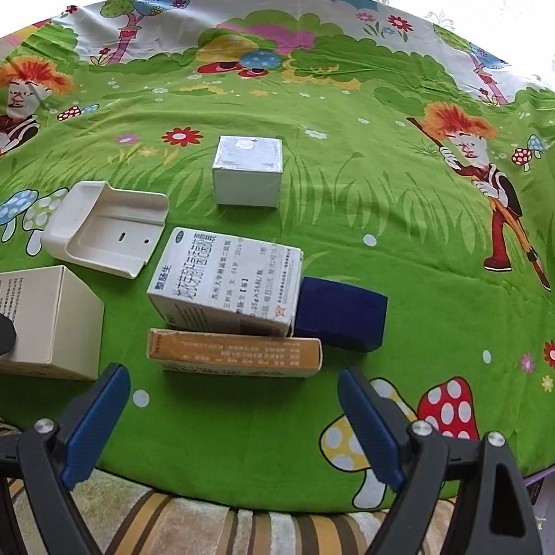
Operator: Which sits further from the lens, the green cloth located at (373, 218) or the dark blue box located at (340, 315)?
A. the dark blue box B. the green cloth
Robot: B
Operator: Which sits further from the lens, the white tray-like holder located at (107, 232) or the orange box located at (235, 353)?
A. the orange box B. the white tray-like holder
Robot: B
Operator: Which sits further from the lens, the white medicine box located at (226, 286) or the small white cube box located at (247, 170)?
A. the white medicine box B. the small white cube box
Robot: B
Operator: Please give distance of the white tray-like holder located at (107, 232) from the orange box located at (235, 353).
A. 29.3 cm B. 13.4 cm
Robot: B
